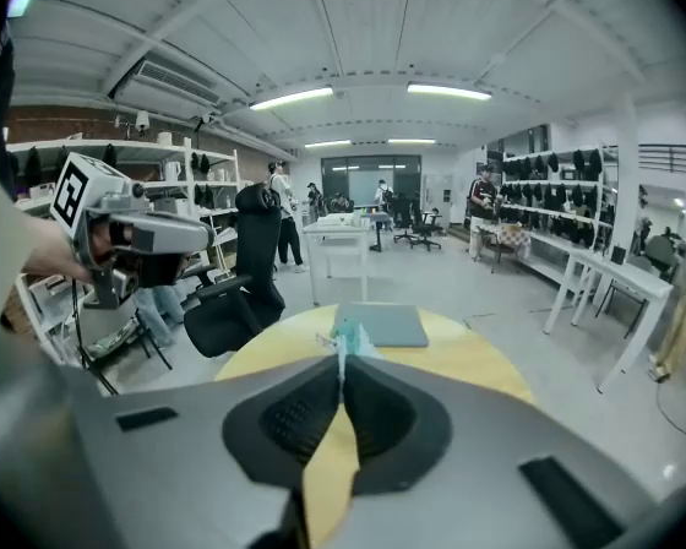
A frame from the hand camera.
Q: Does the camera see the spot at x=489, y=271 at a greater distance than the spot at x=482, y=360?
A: Yes.
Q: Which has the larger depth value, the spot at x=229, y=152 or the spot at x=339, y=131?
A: spot at x=339, y=131
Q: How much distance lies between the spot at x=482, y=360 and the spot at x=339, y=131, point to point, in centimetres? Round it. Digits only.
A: 542
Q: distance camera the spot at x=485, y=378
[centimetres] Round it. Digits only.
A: 29
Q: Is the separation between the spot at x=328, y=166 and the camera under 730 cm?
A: Yes.
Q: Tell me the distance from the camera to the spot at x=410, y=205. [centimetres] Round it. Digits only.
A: 358
